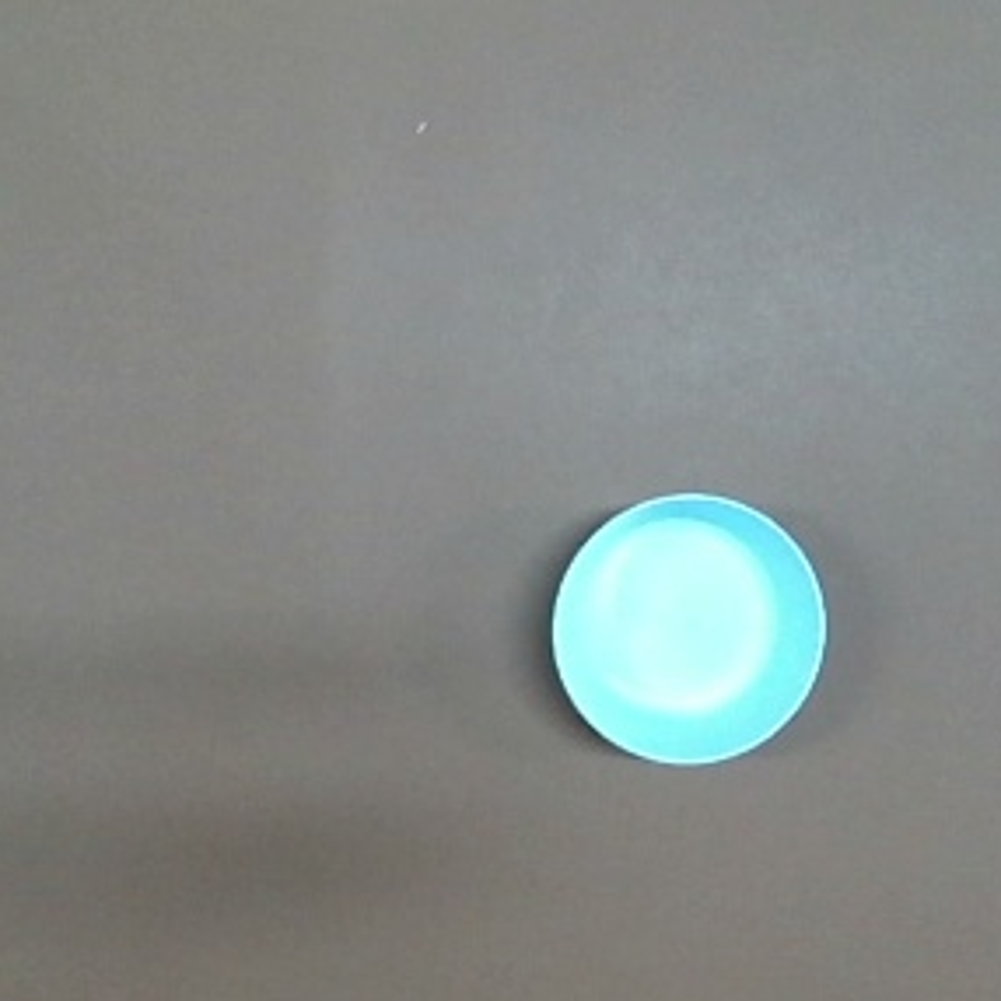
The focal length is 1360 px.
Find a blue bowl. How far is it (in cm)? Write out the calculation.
Position in the image: (694, 621)
Edges: (554, 630), (824, 630)
Apparent span = 824 - 554 = 270 px
Actual span ≈ 12.2 cm
Depth = focal length · actual span / apparent span = 1360 · 12.2 / 270 = 61.5 cm
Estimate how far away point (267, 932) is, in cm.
66.1
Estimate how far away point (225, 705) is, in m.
0.646
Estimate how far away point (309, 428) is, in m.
0.629
